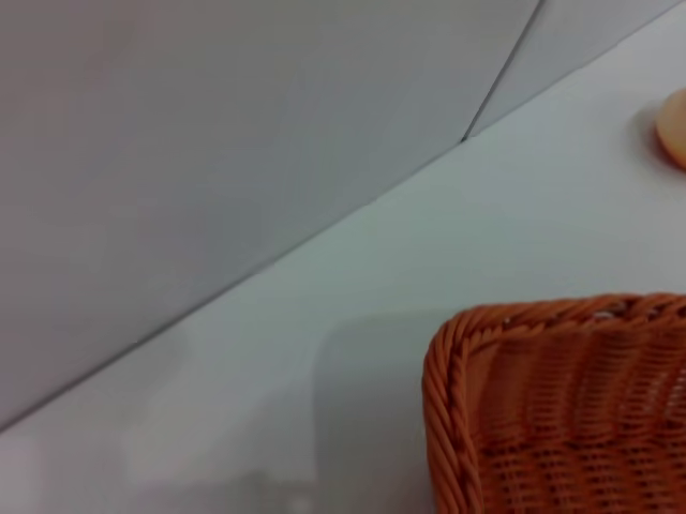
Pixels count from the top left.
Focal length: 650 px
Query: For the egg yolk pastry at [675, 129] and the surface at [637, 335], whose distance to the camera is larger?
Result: the egg yolk pastry at [675, 129]
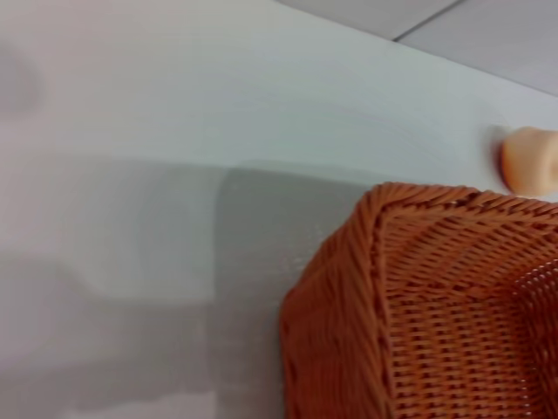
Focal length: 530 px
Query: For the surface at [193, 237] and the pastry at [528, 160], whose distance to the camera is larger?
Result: the pastry at [528, 160]
